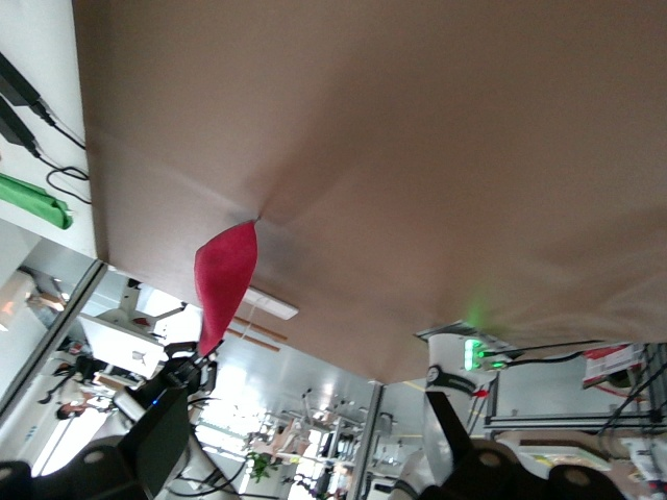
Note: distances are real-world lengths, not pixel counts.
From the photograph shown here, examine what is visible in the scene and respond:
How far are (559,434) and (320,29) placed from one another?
1912mm

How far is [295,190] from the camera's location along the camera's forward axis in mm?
754

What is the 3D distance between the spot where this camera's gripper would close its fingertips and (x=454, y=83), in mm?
443

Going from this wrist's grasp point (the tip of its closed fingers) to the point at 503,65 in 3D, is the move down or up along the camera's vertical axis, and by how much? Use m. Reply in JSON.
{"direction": "up", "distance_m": 0.270}

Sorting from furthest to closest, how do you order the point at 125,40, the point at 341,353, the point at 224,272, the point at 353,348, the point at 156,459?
the point at 341,353, the point at 353,348, the point at 224,272, the point at 125,40, the point at 156,459

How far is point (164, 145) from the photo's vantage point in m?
0.75

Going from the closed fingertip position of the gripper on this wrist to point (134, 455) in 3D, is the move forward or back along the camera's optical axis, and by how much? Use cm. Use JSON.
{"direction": "back", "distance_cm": 5.2}

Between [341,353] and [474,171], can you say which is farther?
[341,353]

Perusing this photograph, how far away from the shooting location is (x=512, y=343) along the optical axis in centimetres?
103.7

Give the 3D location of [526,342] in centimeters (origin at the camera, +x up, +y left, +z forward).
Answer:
(-22.8, -47.9, 100.8)

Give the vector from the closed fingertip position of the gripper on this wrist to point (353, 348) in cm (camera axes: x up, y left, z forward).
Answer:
(-27.7, -7.2, 124.0)

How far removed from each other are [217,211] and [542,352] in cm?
87.8

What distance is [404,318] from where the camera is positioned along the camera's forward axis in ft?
3.58

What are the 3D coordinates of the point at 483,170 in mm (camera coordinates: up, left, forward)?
(118, -214, 585)

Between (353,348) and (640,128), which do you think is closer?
(640,128)

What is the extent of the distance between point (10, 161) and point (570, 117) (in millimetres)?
1190

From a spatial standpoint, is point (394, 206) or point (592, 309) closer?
point (394, 206)

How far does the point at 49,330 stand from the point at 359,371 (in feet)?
3.57

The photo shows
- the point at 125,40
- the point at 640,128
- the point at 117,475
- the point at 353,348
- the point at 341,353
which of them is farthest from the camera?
the point at 341,353

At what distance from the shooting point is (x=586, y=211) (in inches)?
23.40

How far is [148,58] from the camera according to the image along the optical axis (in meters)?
0.59

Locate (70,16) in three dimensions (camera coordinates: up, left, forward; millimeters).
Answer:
(334, 377, 567)

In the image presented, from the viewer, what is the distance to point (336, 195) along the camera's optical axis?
732mm

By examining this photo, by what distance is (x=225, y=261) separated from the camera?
76.4 centimetres

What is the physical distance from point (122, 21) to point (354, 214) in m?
0.46

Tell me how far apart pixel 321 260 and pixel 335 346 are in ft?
1.94

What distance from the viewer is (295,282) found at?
1.09 meters
